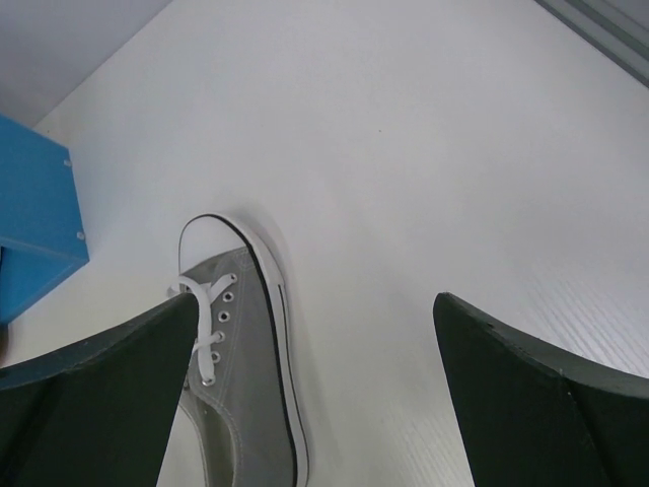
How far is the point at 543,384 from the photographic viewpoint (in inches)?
2.81

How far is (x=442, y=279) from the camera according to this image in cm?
29.9

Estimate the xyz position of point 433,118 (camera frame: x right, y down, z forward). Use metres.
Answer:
(0.094, -0.111, 0.340)

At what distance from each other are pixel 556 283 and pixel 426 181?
0.123m

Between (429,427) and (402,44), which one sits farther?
(402,44)

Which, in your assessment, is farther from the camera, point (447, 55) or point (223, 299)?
point (447, 55)

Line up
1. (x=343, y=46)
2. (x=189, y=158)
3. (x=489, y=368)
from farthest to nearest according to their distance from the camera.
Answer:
(x=189, y=158) → (x=343, y=46) → (x=489, y=368)

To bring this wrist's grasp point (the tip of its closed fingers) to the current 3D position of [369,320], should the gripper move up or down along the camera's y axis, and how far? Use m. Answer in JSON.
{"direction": "down", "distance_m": 0.037}

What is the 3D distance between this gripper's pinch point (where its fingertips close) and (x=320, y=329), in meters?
0.184

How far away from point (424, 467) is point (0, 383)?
26.5 centimetres

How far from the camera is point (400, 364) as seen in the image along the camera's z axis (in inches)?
11.57

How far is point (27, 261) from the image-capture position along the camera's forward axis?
0.504 m

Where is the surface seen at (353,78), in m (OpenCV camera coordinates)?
(0.028, -0.165, 0.388)

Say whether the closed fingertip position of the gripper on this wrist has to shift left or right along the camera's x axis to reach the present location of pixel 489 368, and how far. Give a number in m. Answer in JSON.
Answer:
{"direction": "right", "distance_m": 0.044}

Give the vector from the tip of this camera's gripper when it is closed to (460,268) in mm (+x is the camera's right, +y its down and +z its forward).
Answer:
(105, -4, 147)

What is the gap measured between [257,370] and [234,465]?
0.063 m

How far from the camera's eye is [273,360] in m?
0.305

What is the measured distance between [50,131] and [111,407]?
25.83 inches

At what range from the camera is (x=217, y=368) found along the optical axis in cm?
28.2

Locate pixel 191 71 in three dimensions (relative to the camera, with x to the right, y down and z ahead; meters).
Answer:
(-0.168, -0.220, 0.496)

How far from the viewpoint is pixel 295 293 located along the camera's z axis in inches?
13.63

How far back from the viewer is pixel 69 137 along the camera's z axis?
0.568m

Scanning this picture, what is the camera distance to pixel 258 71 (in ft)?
1.466

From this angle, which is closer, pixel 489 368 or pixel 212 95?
pixel 489 368

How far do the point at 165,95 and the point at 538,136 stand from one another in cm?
43.2

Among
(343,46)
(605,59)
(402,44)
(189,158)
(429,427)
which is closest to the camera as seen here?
(429,427)

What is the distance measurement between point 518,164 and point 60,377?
1.023 feet
